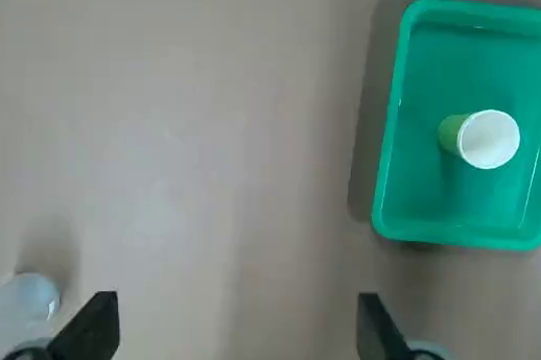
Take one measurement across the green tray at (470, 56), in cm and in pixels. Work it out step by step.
True size ≈ 32.7 cm
Opposite edges: (465, 245), (501, 7)
Apparent size = sqrt((501 - 465)^2 + (245 - 7)^2) = 241 px
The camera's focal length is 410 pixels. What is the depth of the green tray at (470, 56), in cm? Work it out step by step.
Depth = focal length * true size / apparent size = 410 * 32.7 / 241 = 55.6 cm
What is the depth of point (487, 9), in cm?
52.0
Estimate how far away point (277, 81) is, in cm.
57.4
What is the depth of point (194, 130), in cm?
58.7
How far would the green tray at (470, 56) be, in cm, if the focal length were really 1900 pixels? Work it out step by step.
Depth = focal length * true size / apparent size = 1900 * 32.7 / 241 = 257.8 cm
